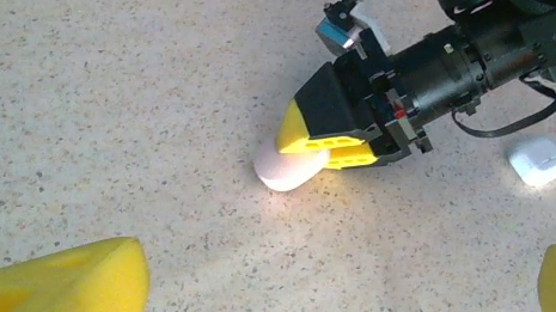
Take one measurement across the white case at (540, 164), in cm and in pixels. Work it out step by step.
Actual size ≈ 4.3 cm
Edge pixels: (525, 140), (550, 180)
Apparent size = sqrt((550 - 525)^2 + (180 - 140)^2) = 47 px
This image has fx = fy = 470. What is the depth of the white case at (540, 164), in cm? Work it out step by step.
Distance from the camera = focal length * actual size / apparent size = 470 * 4.3 / 47 = 43.0 cm
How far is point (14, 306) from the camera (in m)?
0.07
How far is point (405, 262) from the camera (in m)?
0.35
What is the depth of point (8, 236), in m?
0.28
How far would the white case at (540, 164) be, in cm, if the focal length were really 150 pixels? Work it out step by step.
Distance from the camera = focal length * actual size / apparent size = 150 * 4.3 / 47 = 13.7 cm
